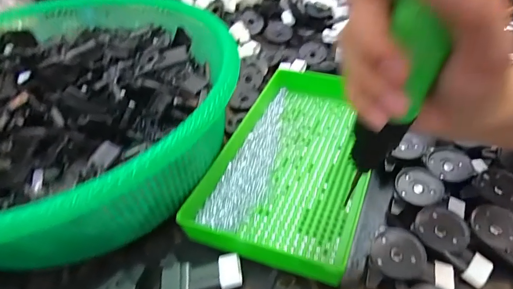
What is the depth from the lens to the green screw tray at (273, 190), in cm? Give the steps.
Edges: (320, 72), (258, 262)
Actual size parallel to the image plane ≈ 21.0 cm
Apparent size = sqrt((320 - 258)^2 + (262 - 72)^2) = 200 px
Focal length ≈ 340 px
Depth = focal length * actual size / apparent size = 340 * 21.0 / 200 = 35.7 cm
